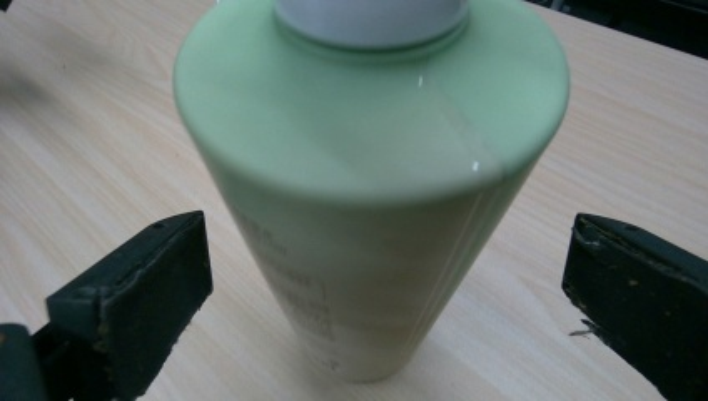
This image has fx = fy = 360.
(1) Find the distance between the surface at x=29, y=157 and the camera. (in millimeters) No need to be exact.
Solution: 297 millimeters
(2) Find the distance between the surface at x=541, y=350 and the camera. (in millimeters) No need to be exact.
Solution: 212 millimeters
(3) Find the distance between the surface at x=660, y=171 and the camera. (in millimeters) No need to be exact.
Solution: 289 millimeters
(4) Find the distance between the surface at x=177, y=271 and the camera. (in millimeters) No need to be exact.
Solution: 74 millimeters
